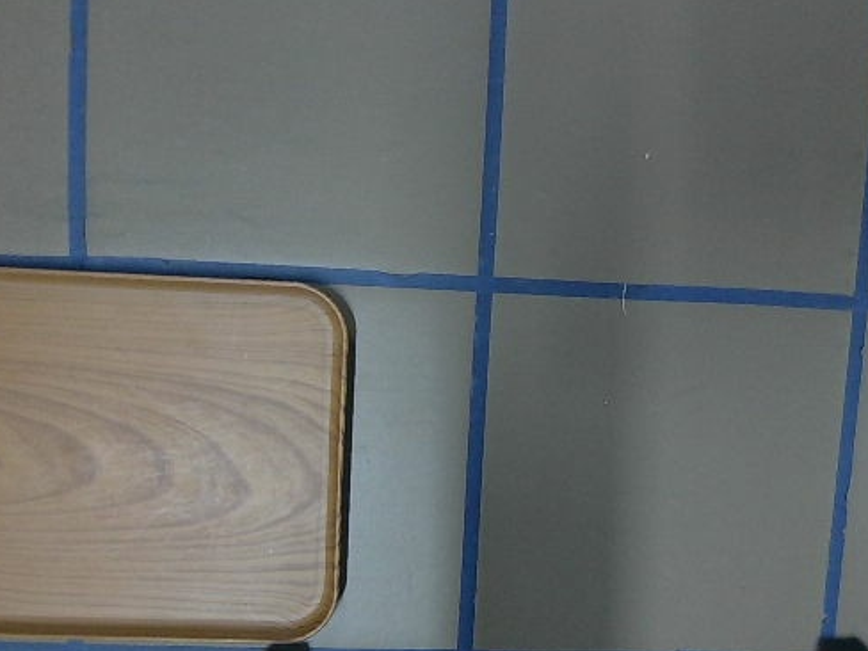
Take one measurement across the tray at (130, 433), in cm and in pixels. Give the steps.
Physical size ~ 22.5 cm
Edge pixels: (126, 638), (135, 277)
Apparent size = sqrt((135 - 126)**2 + (638 - 277)**2) = 361 px
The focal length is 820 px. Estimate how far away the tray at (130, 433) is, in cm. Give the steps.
Distance = focal length * physical size / apparent size = 820 * 22.5 / 361 = 51.1 cm
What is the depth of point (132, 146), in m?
0.485
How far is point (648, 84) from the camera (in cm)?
50.5
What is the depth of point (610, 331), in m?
0.519
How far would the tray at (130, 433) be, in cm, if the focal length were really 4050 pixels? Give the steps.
Distance = focal length * physical size / apparent size = 4050 * 22.5 / 361 = 252.4 cm
